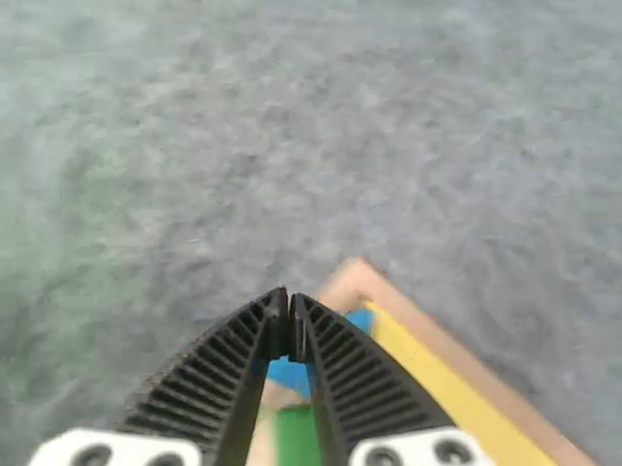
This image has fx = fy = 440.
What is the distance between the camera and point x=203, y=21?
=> 20.6 cm
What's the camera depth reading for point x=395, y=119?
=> 20.0 cm
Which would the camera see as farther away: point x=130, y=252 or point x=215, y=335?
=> point x=130, y=252
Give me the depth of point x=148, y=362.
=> 15.8 cm
